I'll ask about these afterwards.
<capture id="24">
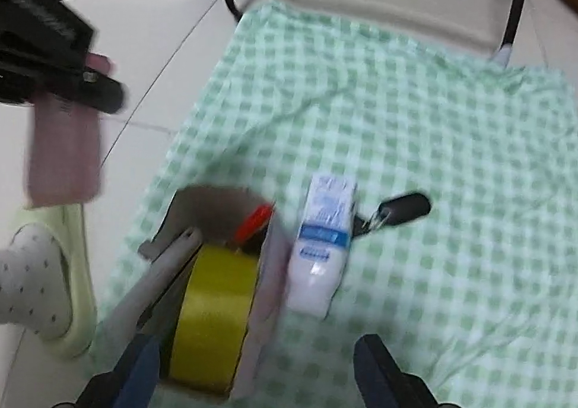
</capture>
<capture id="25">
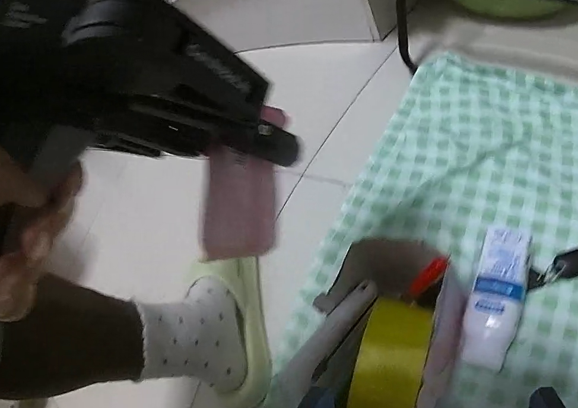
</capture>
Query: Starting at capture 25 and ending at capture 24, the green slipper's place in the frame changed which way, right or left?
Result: left
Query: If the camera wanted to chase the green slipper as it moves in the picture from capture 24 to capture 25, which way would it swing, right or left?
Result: right
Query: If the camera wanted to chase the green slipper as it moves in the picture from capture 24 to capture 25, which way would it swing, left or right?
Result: right
